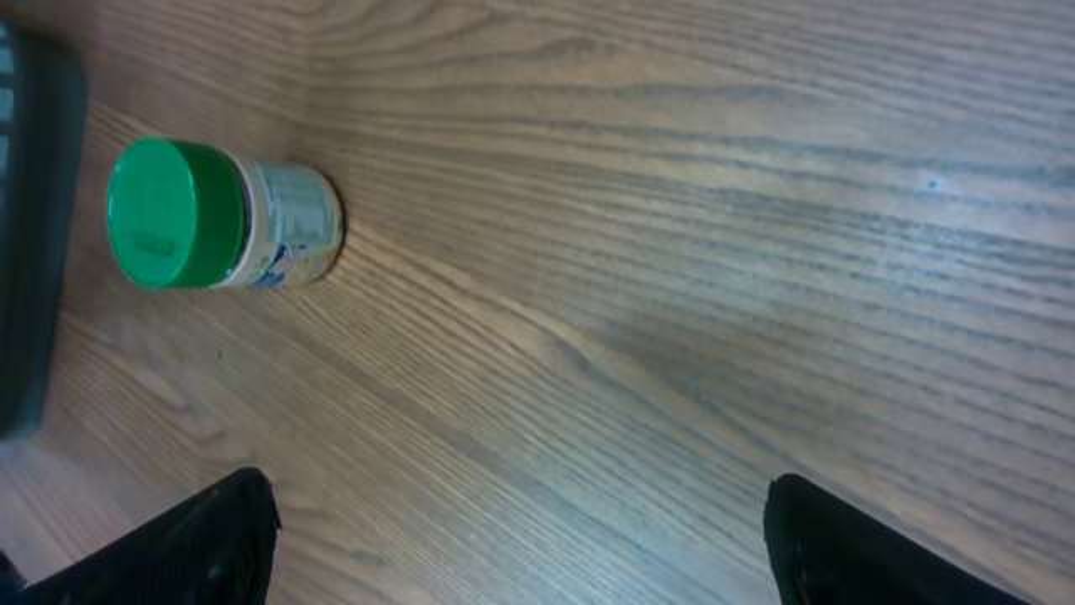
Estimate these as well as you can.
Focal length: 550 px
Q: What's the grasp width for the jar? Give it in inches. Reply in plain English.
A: Around 2.3 in, I'd say.
